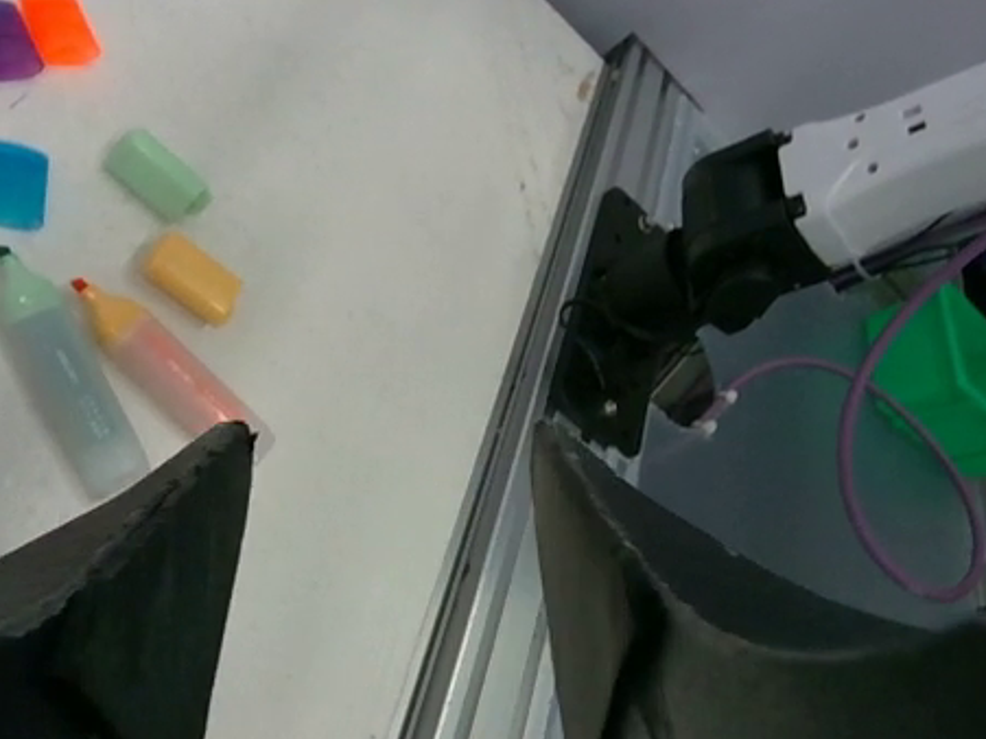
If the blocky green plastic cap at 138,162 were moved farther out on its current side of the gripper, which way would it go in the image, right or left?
left
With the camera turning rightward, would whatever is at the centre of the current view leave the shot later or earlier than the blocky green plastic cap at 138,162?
later
